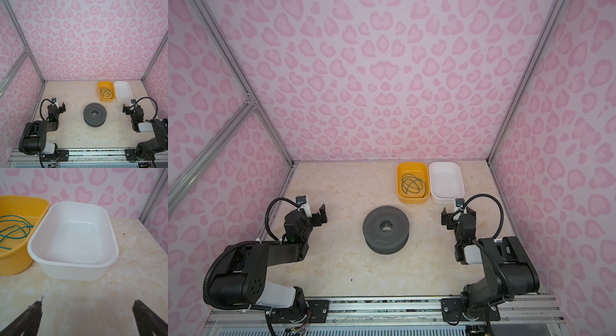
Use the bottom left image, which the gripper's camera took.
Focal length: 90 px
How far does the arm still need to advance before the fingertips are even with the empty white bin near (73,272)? 6.6 centimeters
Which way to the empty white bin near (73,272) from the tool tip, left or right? Left
